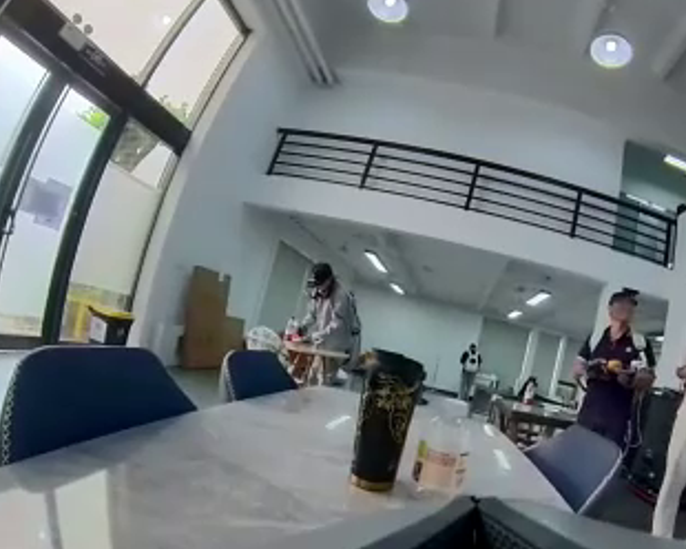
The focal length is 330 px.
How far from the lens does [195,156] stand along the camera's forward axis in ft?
13.848

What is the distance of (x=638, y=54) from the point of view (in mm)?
3532

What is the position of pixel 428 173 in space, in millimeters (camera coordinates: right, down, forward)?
(1123, -1447, 4652)

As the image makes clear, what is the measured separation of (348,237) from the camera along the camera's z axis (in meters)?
6.432

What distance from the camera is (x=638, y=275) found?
321.9 cm

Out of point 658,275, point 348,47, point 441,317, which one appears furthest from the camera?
point 441,317

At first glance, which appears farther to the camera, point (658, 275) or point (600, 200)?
point (600, 200)

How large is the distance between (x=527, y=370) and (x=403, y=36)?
710.6 cm

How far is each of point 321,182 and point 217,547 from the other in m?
4.903

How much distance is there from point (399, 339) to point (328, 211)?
417.7cm

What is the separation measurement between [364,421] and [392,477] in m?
0.092

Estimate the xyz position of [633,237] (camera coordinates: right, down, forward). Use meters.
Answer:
(3.995, -0.722, 3.577)

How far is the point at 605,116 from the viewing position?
3.931 meters

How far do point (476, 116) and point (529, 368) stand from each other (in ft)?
17.649

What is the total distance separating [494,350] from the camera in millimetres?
6961

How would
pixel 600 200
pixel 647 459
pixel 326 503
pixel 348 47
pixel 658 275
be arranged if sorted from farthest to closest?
pixel 348 47 → pixel 600 200 → pixel 658 275 → pixel 647 459 → pixel 326 503

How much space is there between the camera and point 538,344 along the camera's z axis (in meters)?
6.488

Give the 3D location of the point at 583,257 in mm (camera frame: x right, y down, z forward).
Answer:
(2996, -330, 3558)

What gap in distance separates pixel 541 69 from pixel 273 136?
425.4cm

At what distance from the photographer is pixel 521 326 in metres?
6.872

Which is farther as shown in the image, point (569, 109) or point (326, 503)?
point (569, 109)

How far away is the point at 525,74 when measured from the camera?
4.477 m
